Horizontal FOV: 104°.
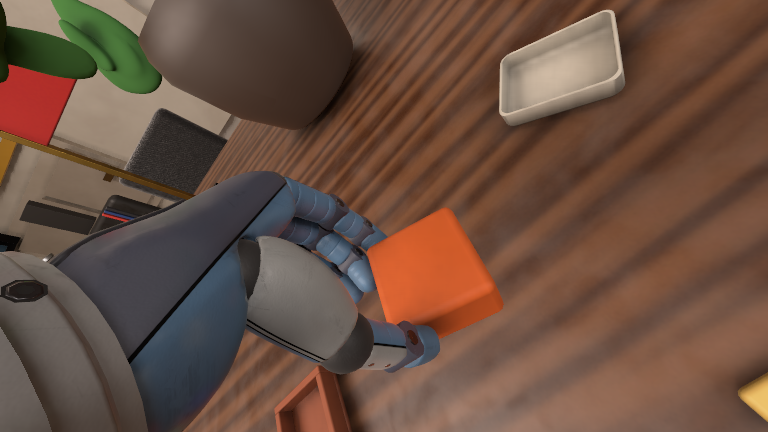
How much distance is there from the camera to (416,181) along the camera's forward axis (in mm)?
387

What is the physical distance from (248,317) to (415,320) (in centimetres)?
7.4

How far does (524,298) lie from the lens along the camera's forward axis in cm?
25.6

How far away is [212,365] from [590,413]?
248mm

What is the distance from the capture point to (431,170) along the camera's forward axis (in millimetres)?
376

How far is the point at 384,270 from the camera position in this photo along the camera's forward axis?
5.82 inches

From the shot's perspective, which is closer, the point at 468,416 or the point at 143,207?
the point at 468,416

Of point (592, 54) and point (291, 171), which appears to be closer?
point (592, 54)

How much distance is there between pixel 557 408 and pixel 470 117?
11.60 inches

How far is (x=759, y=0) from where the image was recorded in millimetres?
219

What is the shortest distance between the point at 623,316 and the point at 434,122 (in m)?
0.29

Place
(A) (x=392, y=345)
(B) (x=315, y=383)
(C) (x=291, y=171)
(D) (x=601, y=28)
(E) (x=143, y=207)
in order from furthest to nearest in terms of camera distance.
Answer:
1. (E) (x=143, y=207)
2. (C) (x=291, y=171)
3. (B) (x=315, y=383)
4. (D) (x=601, y=28)
5. (A) (x=392, y=345)

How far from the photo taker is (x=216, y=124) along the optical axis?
3155mm

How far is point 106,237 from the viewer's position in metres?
0.06

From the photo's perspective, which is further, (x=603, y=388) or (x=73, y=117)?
(x=73, y=117)

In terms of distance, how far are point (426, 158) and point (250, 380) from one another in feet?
1.44

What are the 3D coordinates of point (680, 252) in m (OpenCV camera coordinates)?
(0.197, 0.024, 0.202)

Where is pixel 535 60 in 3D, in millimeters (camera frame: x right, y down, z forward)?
(161, -166, 323)

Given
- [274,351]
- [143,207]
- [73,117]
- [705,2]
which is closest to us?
[705,2]

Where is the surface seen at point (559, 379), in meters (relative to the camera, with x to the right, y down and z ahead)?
(0.128, 0.120, 0.222)

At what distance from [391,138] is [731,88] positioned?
0.33 meters

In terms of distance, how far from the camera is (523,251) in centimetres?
27.0

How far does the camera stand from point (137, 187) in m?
1.70
